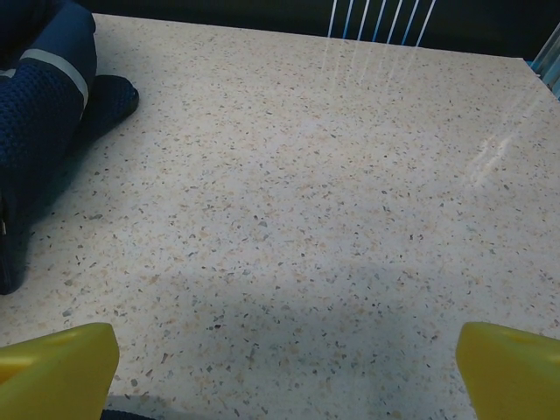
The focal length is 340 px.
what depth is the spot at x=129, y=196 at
About 21.8 cm from the camera.

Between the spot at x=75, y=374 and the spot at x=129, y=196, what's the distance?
Approximately 15.6 cm.

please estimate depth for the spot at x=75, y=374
Close to 7.8 cm.

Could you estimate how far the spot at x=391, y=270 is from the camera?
Maybe 20.0 cm.

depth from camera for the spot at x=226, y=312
Approximately 17.5 cm.

